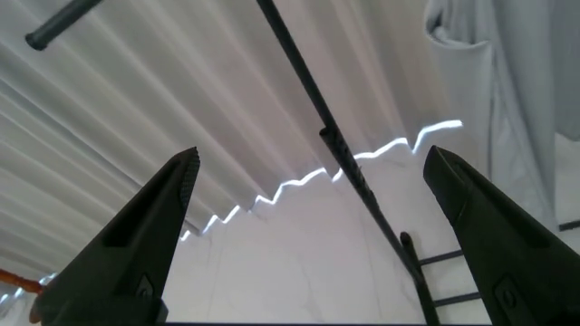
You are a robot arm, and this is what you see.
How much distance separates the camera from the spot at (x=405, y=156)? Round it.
1.4 metres
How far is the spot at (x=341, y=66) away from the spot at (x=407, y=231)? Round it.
0.7 metres
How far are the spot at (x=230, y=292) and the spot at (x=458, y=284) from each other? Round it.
0.9 metres
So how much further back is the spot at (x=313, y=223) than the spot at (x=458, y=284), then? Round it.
0.5 metres
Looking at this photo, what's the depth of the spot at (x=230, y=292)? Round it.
1.3 metres
